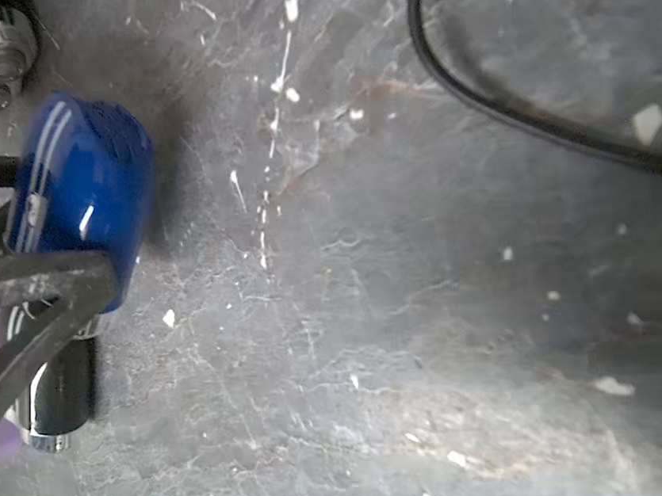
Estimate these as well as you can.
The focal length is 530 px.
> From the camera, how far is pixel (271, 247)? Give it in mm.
168 mm
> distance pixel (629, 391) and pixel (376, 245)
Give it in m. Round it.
0.06 m
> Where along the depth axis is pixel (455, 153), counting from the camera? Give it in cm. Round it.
13 cm
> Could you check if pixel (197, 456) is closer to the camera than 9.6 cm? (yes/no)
No
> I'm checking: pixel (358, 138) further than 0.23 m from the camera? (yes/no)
No
